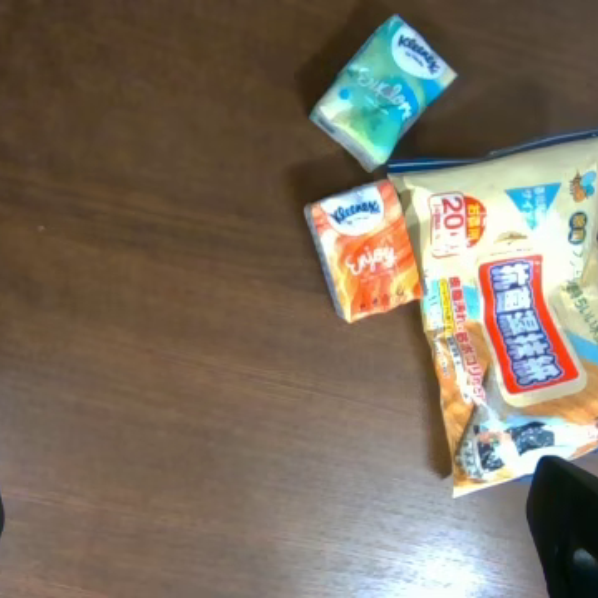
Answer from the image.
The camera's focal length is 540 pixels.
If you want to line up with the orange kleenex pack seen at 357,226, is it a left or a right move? Right
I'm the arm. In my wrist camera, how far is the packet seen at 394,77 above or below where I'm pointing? Up 5.1 centimeters
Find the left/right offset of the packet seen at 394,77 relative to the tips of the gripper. Right 7.3 centimeters
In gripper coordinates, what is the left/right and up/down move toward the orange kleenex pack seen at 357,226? Right 5.2 centimeters, then down 2.9 centimeters
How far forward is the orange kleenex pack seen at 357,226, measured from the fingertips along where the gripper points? Approx. 23.5 centimeters
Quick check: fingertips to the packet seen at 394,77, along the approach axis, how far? Approx. 26.9 centimeters
